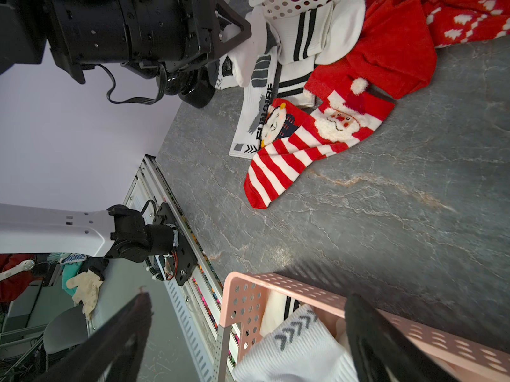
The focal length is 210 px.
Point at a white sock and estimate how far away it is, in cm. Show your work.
Location: (336, 49)
Edges: (329, 28), (358, 38)
Size in pixels = √((358 - 329)² + (38 - 28)²) = 31 px
Physical size ≈ 4.0 cm
Distance from the camera = focal length · physical size / size in pixels = 210 · 4.0 / 31 = 27.1 cm
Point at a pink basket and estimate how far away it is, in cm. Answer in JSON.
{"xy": [477, 362], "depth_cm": 13.6}
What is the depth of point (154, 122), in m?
0.655
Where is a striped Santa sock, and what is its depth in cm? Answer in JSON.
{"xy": [319, 134], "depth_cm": 29.8}
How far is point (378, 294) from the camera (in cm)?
24.0
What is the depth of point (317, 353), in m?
0.184
